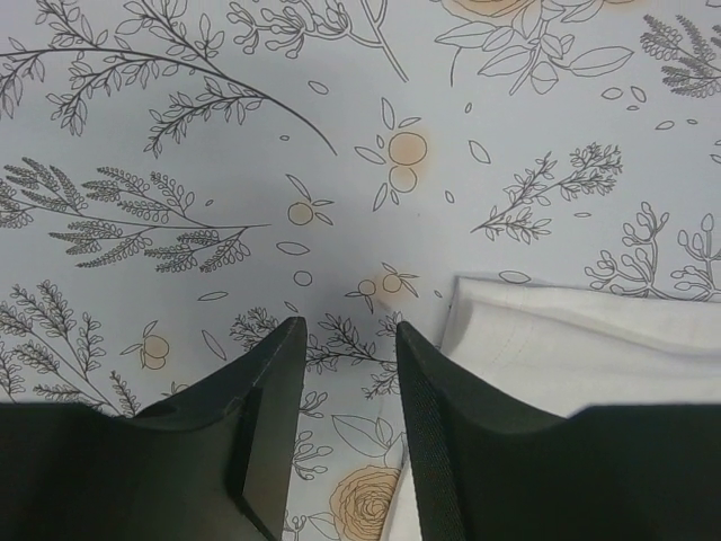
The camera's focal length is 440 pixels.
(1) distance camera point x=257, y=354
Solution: The depth is 10.6 centimetres.
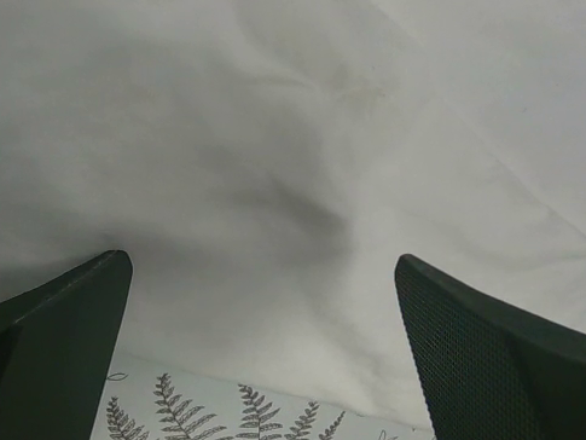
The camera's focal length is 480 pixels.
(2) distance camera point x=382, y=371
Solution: The depth is 22.8 centimetres.
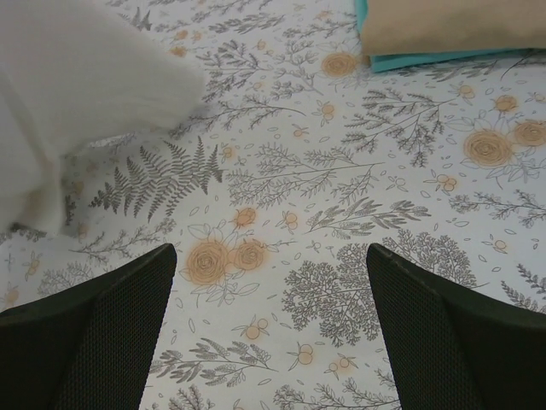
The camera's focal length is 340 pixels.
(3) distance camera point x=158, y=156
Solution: The depth is 38.0 centimetres.
